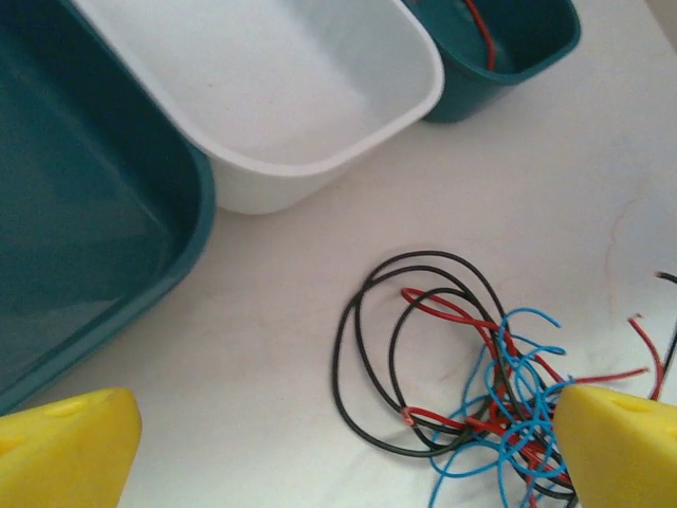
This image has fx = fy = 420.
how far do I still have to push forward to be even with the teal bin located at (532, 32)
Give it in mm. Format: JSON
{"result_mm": 320}
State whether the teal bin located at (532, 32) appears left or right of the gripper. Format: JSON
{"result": "right"}
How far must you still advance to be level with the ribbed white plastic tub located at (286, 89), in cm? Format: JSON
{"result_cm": 21.9}
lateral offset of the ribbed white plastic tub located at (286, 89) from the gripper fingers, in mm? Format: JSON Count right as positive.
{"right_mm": -38}
